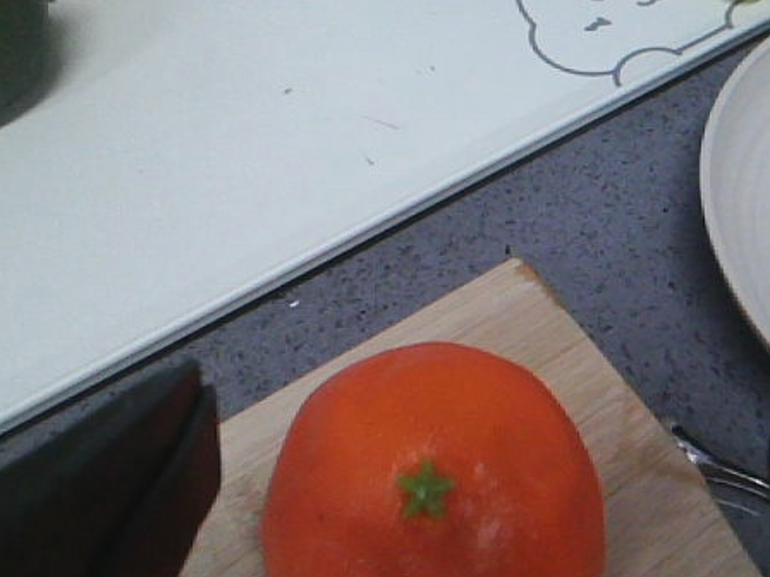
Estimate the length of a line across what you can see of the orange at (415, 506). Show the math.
True span: about 6.7 cm
Edge pixels: (265, 506), (602, 506)
Span in pixels = 602 - 265 = 337 px
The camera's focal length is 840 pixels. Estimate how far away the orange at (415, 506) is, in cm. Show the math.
Depth = focal length * true span / span in pixels = 840 * 6.7 / 337 = 16.7 cm
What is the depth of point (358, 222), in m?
0.27
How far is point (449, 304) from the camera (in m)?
0.24
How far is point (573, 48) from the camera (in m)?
0.32
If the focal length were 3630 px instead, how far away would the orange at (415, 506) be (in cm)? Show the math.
Depth = focal length * true span / span in pixels = 3630 * 6.7 / 337 = 72.2 cm
